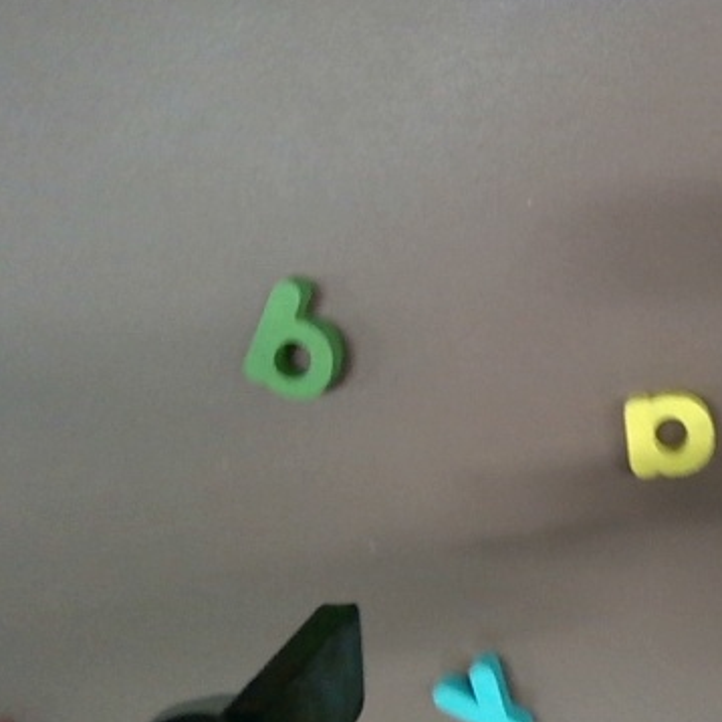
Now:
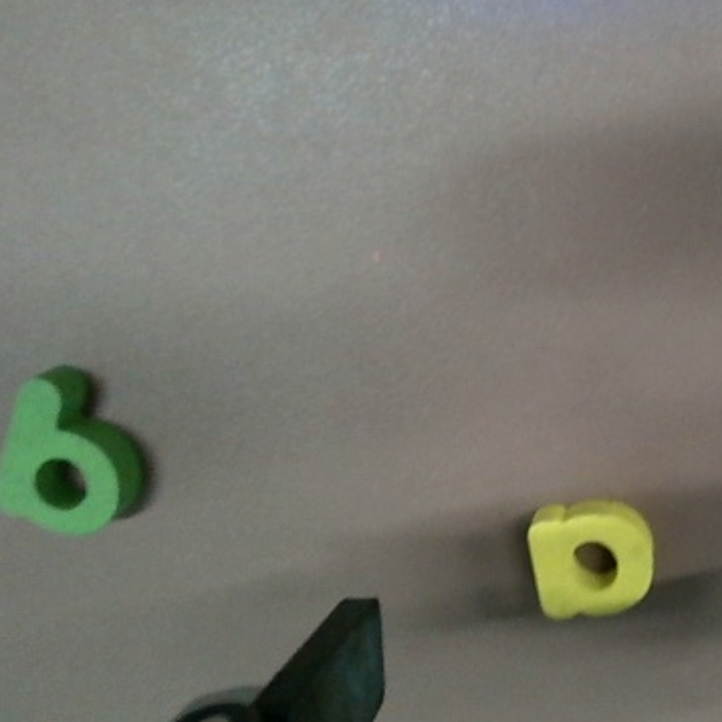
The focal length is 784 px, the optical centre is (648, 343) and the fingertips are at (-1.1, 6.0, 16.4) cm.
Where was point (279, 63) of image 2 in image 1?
[473, 65]
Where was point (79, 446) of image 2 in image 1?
[309, 333]
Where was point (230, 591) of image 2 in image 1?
[399, 454]
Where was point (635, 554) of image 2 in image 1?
[701, 428]
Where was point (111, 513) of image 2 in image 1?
[323, 387]
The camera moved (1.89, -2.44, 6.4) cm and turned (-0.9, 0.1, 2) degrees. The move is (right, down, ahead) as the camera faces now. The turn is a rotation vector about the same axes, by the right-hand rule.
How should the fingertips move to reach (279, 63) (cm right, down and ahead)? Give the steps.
Same point in image 1: (473, 65)
Lens distortion: small
With the camera's turn undone = (473, 65) rotated by (0.9, -0.1, -2) degrees = (461, 57)
Parallax in x = 461 − 279 = 182 px
Pixels from centre = 461 − 648 = -187 px
Depth = (focal length × move right − pixels from centre × move ahead) / parallax = (784 × 1.89 − (-187) × 6.4) / 182 = (1481.76 − (-1196.8)) / 182 = 2678.56 / 182 = 14.7 cm
Right of the camera = (x − centre x) × depth / focal length = (279 − 648) × 14.7 / 784 = -6.9 cm
Down from the camera = (y − centre y) × depth / focal length = (63 − 343) × 14.7 / 784 = -5.2 cm
From the fingertips = (right, down, depth) − fingertips = (-6.9, -5.2, 14.7) − (-1.1, 6.0, 16.4) = (-5.8, -11.2, -1.7) cm
Between the fingers? no
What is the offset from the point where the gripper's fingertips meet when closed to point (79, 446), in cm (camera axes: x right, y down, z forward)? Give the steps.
Same point in image 1: (309, 333)
Lens distortion: small
With the camera's turn undone = (309, 333) rotated by (0.9, -0.1, -2) degrees = (307, 333)
Parallax in x = 307 − 79 = 228 px
Pixels from centre = 307 − 648 = -341 px
Depth = (focal length × move right − pixels from centre × move ahead) / parallax = (784 × 1.89 − (-341) × 6.4) / 228 = (1481.76 − (-2182.4)) / 228 = 3664.16 / 228 = 16.1 cm
Right of the camera = (x − centre x) × depth / focal length = (79 − 648) × 16.1 / 784 = -11.7 cm
Down from the camera = (y − centre y) × depth / focal length = (446 − 343) × 16.1 / 784 = 2.1 cm
From the fingertips = (right, down, depth) − fingertips = (-11.7, 2.1, 16.1) − (-1.1, 6.0, 16.4) = (-10.6, -3.9, -0.3) cm
Between the fingers? no
